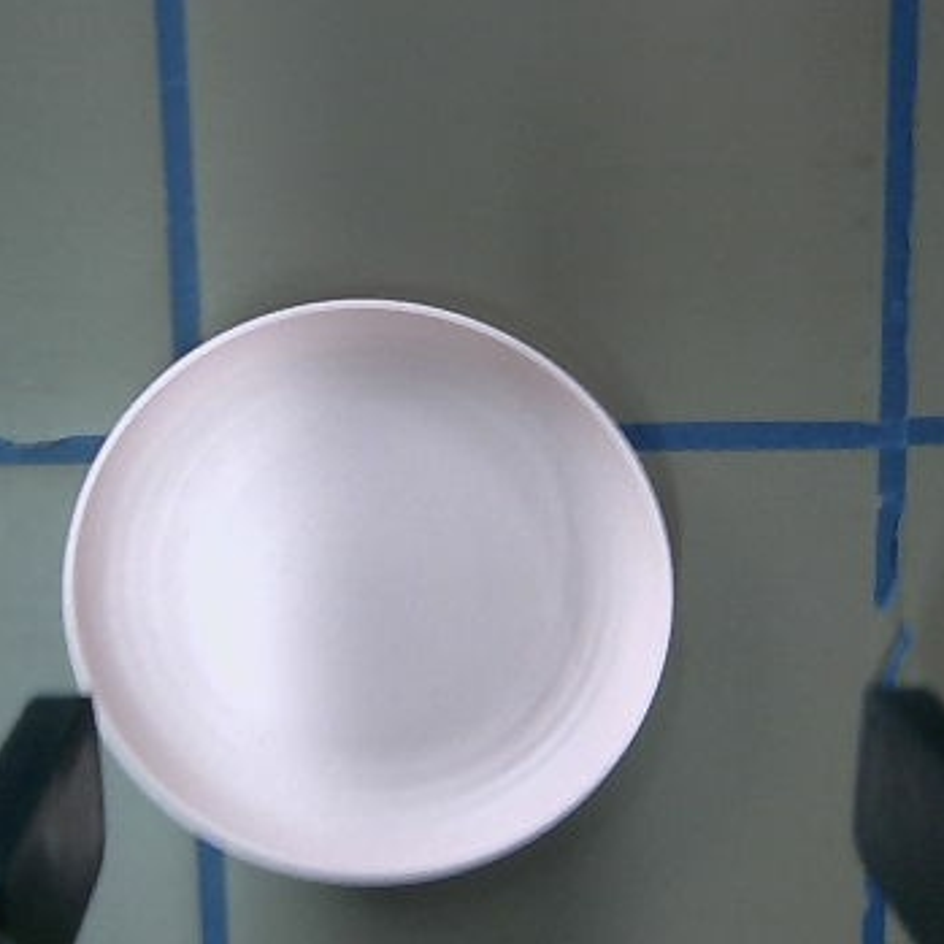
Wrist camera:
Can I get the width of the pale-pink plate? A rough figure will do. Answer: 20 cm.
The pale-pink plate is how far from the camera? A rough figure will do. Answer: 43 cm.
